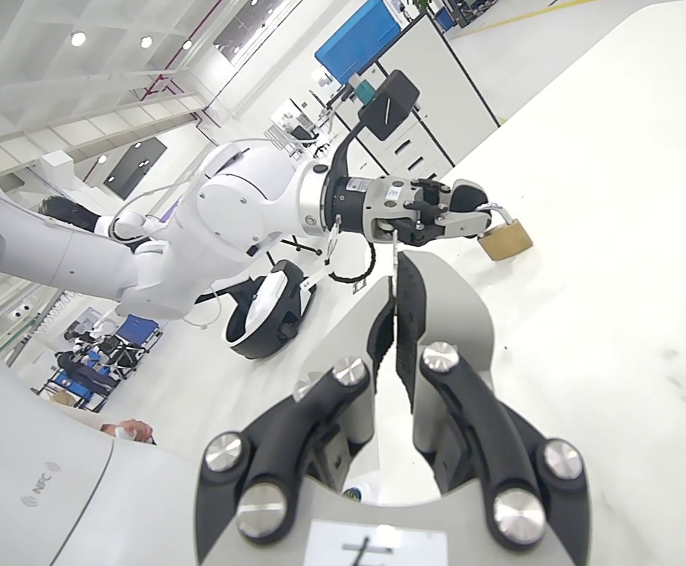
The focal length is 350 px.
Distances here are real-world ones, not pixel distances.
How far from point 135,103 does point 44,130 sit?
4.389 feet

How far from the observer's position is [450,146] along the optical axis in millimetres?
1634

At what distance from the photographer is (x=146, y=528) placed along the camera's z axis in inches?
12.66

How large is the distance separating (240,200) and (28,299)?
18.645 feet

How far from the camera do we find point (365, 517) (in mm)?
57

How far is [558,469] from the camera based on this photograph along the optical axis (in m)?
0.062

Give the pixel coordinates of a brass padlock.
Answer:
(505, 240)

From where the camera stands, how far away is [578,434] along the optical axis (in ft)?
0.614

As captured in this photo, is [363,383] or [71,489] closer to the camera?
[363,383]

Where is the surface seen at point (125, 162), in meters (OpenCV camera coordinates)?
(-3.123, -1.771, 5.301)

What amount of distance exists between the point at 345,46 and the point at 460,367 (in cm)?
210.3

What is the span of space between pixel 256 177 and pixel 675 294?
348 mm

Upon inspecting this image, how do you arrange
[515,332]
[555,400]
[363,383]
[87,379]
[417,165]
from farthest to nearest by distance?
[87,379]
[417,165]
[515,332]
[555,400]
[363,383]

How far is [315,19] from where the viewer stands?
499.5cm

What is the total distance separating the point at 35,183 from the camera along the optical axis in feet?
13.683

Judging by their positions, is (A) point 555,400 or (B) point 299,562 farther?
(A) point 555,400

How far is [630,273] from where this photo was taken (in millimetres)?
218

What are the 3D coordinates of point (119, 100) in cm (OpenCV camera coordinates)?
(-321.5, -266.6, 522.4)
